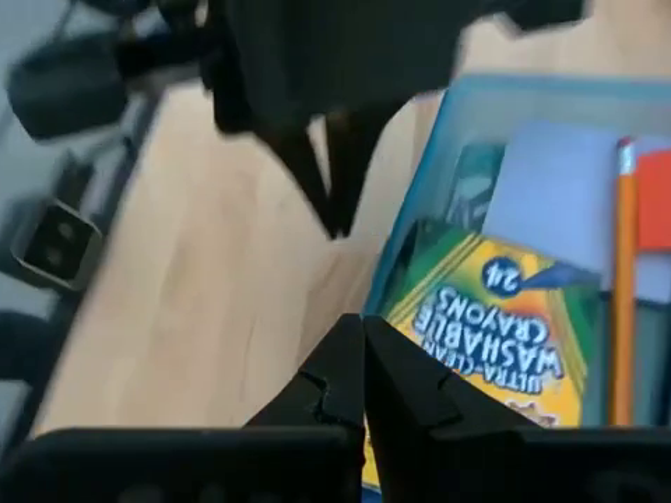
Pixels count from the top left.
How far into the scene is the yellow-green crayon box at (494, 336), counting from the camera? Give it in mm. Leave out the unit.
165
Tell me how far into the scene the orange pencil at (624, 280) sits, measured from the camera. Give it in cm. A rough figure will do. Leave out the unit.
18
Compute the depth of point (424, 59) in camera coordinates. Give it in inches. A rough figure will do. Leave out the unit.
4
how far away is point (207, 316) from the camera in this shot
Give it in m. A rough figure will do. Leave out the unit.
0.25
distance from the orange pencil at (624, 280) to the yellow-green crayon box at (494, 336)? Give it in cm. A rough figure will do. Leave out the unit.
6
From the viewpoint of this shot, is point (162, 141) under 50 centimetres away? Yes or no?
Yes.
